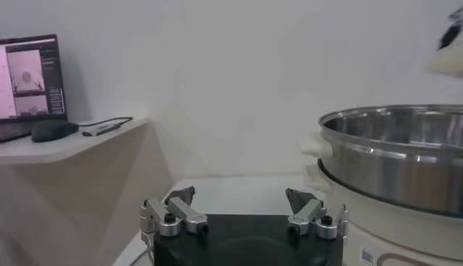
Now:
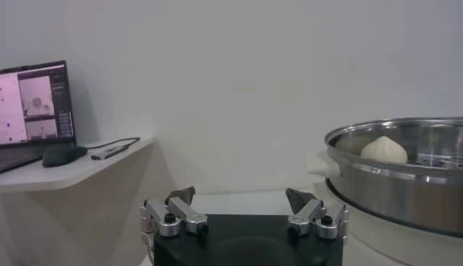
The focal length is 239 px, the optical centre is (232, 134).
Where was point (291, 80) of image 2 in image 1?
[289, 64]
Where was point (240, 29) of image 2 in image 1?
[239, 10]
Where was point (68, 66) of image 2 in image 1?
[59, 41]
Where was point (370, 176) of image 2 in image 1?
[362, 156]
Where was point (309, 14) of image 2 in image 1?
out of view
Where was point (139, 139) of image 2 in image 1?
[132, 118]
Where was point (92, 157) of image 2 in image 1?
[83, 133]
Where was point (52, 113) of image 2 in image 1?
[42, 89]
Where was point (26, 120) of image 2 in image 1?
[15, 95]
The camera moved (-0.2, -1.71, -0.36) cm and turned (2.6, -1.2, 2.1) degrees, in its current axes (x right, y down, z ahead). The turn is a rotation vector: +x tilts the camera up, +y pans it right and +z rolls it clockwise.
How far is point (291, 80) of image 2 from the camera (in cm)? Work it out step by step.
Match in image 1: (289, 64)
Lens distortion: small
Without the rotation = (289, 64) rotated by (-2.6, 1.2, -2.1) degrees = (291, 73)
Parallax in y = 73 - 80 = -7 px, too small to triangulate
Depth by eye ~ 66.5 cm
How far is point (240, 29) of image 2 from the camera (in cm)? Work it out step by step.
Match in image 1: (239, 10)
Lens distortion: small
Without the rotation = (239, 10) rotated by (-2.6, 1.2, -2.1) degrees = (240, 23)
Parallax in y = 23 - 29 = -6 px, too small to triangulate
Depth by eye ~ 65.9 cm
